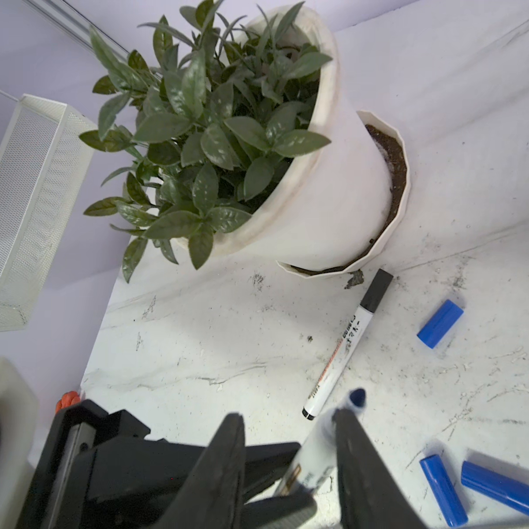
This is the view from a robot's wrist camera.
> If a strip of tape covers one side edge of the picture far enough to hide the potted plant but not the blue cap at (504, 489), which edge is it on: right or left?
Left
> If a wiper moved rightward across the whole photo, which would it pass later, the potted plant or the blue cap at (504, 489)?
The blue cap
